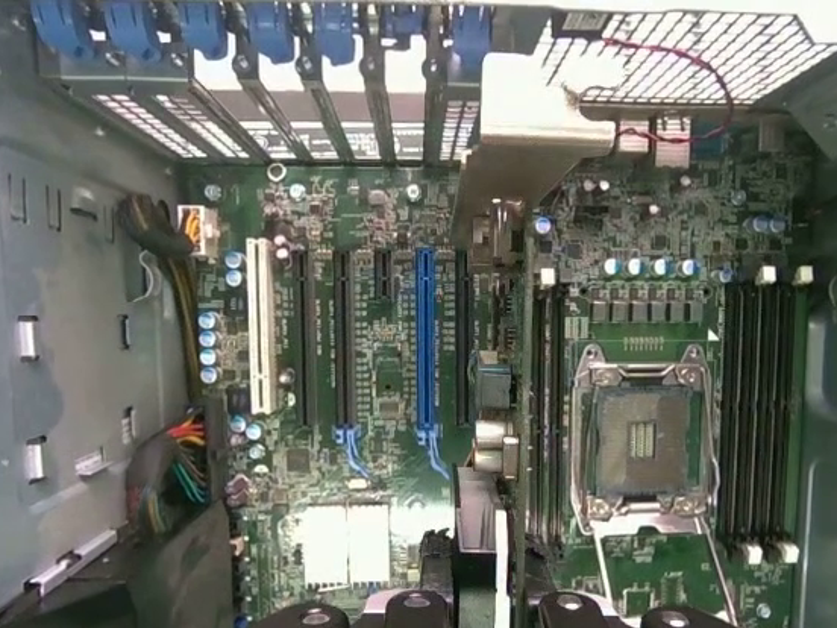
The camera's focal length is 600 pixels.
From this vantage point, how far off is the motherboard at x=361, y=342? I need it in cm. 30.9 cm
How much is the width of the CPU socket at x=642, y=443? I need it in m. 0.078 m
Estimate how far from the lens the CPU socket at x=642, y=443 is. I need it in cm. 32.1 cm
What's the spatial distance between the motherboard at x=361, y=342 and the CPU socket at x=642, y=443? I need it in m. 0.159 m
